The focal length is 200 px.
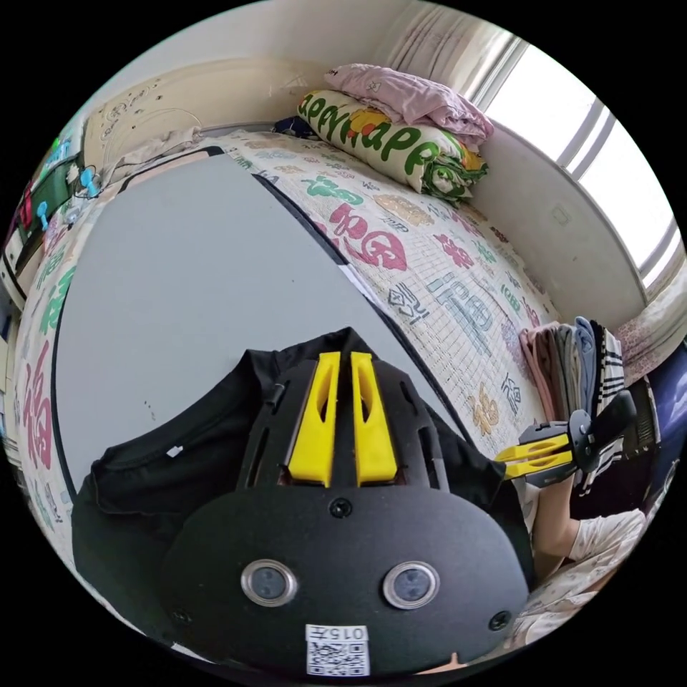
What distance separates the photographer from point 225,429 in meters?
0.208

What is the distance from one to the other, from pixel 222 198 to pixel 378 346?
59.4 cm

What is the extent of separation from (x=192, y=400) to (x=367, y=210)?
0.713 m

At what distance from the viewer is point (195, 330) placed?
258 millimetres

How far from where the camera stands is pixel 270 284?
325 mm

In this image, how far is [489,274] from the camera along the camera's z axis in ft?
2.253

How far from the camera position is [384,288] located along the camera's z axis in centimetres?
40.9

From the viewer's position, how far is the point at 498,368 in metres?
0.432

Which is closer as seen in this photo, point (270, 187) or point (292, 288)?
point (292, 288)

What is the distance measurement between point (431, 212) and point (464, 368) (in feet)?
2.783

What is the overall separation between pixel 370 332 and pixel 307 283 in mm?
142

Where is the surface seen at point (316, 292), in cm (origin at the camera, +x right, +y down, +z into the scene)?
(-5.0, -10.3, 34.2)

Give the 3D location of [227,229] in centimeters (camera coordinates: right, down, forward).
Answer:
(-26.4, -27.5, 36.0)

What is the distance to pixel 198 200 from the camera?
0.391m

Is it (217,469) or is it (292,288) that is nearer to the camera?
(217,469)

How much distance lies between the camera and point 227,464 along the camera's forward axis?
0.193 metres

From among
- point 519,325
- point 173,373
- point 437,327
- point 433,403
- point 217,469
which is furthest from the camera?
point 519,325
